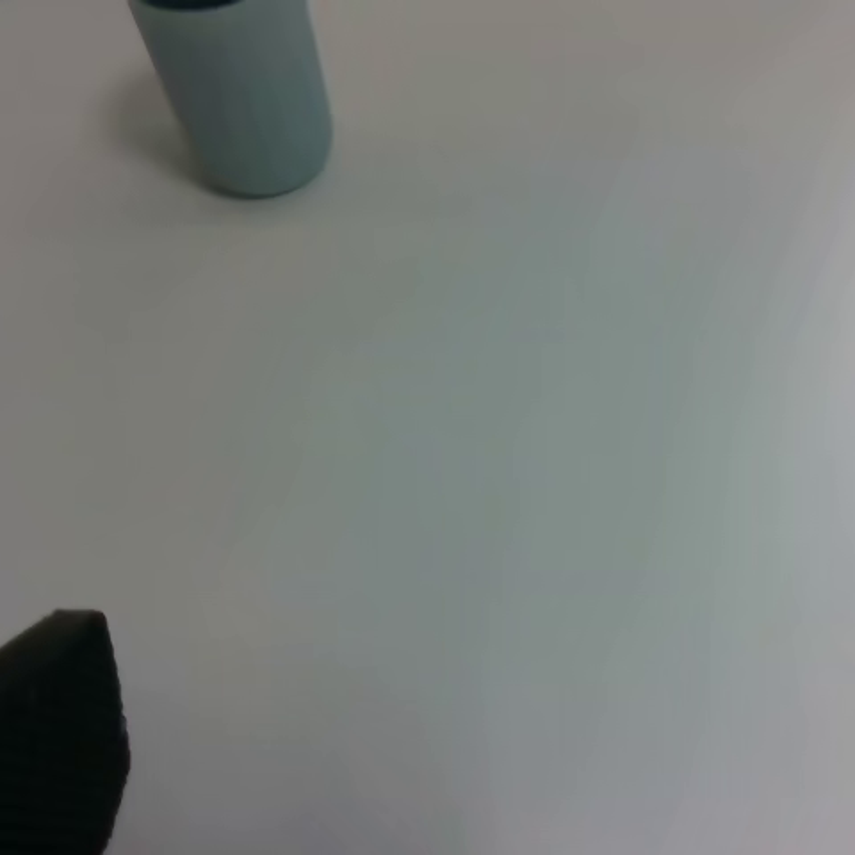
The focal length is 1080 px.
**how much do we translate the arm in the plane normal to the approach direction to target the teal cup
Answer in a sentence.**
The lateral and vertical move bringing the gripper in line with the teal cup is 10.6 cm left and 4.2 cm up.

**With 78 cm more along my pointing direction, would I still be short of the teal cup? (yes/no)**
no

